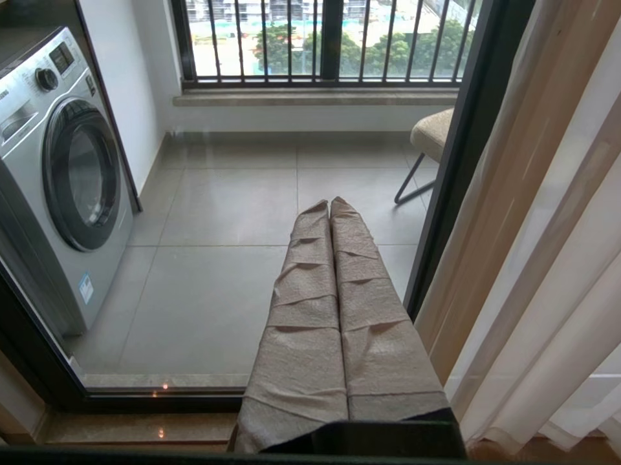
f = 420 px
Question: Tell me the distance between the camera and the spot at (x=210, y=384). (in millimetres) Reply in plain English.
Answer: 1072 millimetres or so.

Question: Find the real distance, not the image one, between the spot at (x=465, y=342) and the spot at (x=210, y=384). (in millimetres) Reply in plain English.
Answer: It comes to 732 millimetres.

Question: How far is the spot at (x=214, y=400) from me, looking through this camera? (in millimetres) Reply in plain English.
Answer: 1056 millimetres or so.

